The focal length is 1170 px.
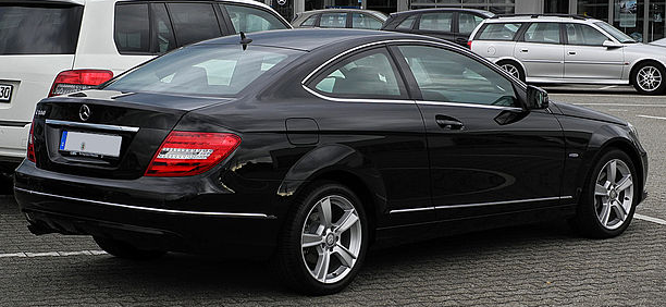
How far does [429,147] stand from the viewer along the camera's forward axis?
20.5 feet

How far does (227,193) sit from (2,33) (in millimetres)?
3881

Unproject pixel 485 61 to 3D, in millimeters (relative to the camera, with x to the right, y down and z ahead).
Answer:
(910, -547, 6956)

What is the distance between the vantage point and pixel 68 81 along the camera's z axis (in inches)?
318

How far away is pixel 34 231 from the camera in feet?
19.4

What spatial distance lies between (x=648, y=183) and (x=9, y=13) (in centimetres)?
558

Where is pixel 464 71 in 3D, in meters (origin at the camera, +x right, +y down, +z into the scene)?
(0.76, -0.47, 6.74)

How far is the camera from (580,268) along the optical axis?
6572 mm

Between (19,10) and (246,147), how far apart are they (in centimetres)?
384

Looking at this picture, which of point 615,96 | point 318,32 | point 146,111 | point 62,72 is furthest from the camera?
point 615,96

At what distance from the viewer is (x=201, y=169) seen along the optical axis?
209 inches

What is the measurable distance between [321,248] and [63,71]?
316 cm

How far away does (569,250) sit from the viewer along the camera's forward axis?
712 cm

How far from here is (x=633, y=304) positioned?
567 centimetres

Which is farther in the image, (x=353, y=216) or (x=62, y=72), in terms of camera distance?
(x=62, y=72)

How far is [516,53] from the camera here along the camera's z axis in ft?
76.0

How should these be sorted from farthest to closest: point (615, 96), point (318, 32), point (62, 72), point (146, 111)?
point (615, 96), point (62, 72), point (318, 32), point (146, 111)

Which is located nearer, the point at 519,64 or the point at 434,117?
the point at 434,117

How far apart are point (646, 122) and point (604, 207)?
9.67 m

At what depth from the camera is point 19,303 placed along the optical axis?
18.3ft

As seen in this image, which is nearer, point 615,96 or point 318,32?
point 318,32

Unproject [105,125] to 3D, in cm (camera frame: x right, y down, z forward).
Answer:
(-108, -13, 555)

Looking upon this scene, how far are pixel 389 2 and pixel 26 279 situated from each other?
33027mm
